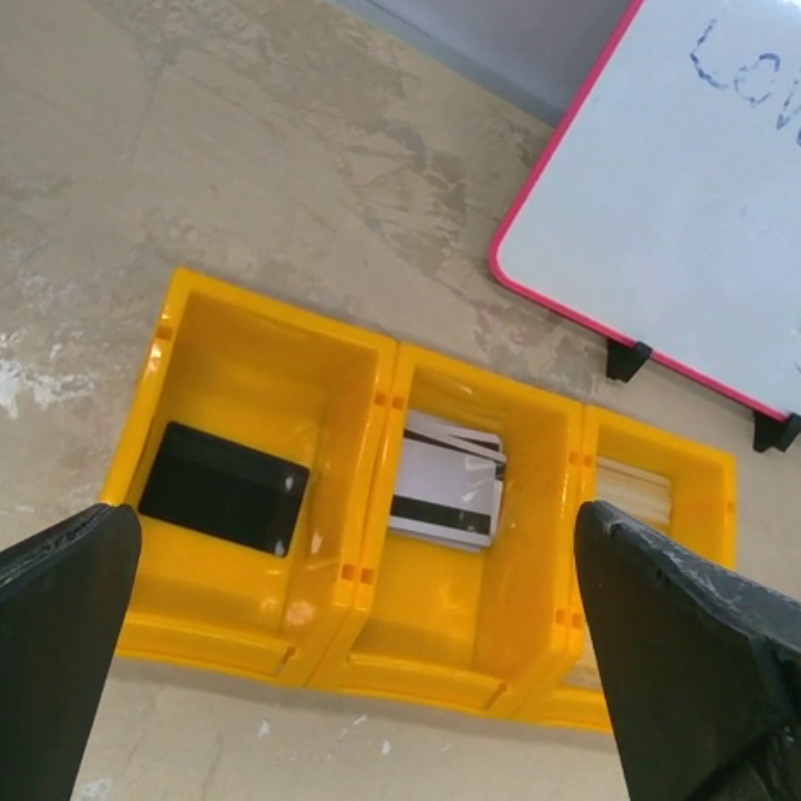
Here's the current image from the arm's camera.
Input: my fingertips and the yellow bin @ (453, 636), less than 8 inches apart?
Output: no
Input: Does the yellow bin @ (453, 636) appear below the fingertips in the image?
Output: yes
